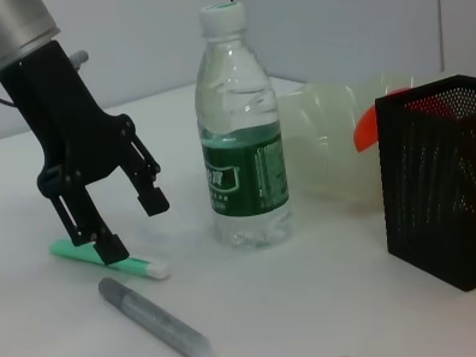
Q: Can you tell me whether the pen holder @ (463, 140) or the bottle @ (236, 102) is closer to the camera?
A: Looks like the pen holder.
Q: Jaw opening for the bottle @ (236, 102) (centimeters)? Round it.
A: Around 6 centimeters across.
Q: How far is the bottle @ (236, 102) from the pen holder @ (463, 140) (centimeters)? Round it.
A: Roughly 16 centimeters in a straight line.
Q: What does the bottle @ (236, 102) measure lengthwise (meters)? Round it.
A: I'd put the bottle @ (236, 102) at 0.18 meters.
